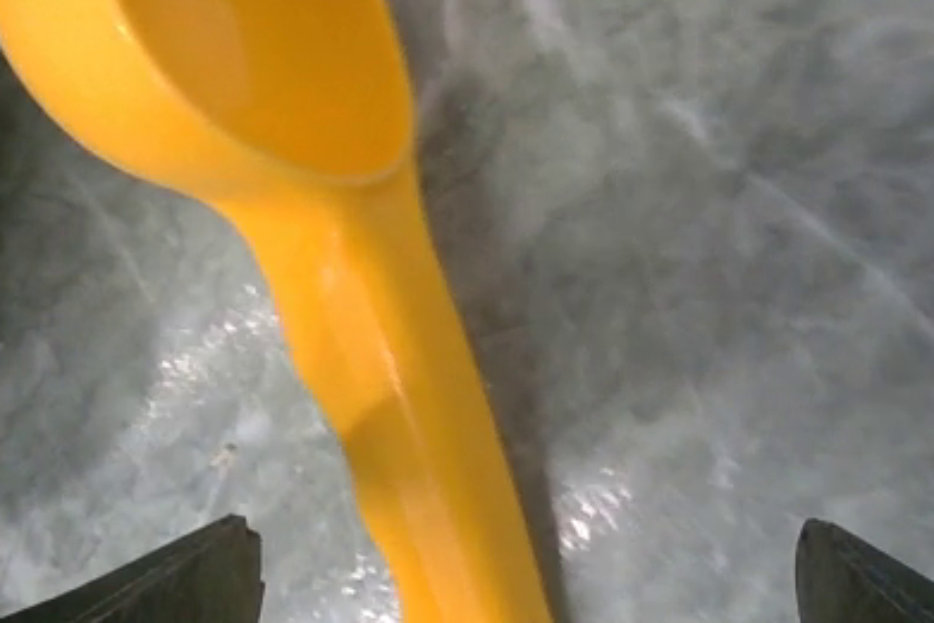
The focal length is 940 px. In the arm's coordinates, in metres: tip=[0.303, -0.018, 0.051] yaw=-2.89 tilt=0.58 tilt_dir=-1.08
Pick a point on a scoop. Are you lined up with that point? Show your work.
Scoop: at (189, 8)
Where the gripper would land: (565, 454)
Gap right in the picture ≈ -0.040 m
Gap up in the picture ≈ 0.077 m
Picture right, in the arm's axes = (cos(yaw), sin(yaw)) = (cos(-2.89), sin(-2.89)) = (-0.969, -0.249)
Picture up, in the arm's axes = (-sin(yaw), cos(yaw)) = (0.249, -0.969)
Move = gap right × picture right + gap up × picture up = -0.040 × (-0.969, -0.249) + 0.077 × (0.249, -0.969) = (0.058, -0.065) m
Target = tip + move = (0.303, -0.018) + (0.058, -0.065) = (0.361, -0.083) m
Length of the move = √(0.058² + (-0.065)²) = 0.087 m
Lined up (within 0.02 m)? 0.087 ≥ 0.02, so no
